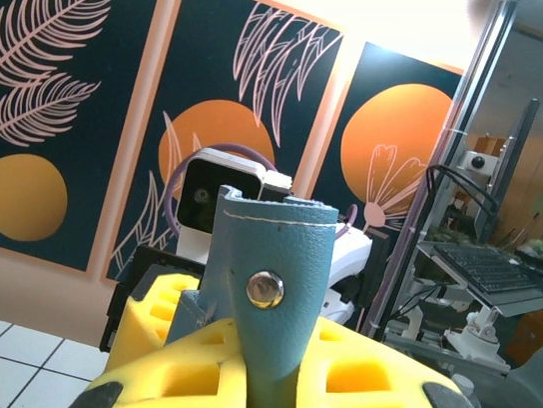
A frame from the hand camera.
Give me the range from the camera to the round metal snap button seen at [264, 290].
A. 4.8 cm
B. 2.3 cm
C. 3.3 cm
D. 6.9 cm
D
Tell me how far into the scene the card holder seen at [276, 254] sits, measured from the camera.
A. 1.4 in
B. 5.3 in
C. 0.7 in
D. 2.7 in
D
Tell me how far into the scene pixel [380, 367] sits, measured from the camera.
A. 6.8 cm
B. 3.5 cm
A
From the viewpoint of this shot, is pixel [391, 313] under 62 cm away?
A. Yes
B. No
B
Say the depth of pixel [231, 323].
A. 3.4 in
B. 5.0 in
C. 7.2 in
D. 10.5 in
A
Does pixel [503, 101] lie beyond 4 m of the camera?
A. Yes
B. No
B
